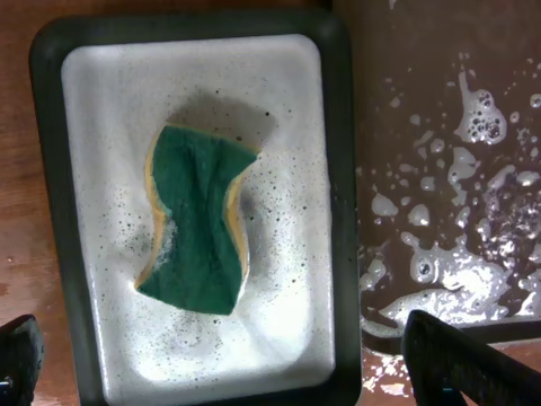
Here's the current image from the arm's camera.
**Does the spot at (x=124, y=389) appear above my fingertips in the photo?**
no

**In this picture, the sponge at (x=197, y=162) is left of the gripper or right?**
left

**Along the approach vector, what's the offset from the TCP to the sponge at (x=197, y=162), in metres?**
0.153 m

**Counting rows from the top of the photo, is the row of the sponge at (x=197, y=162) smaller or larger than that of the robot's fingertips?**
smaller

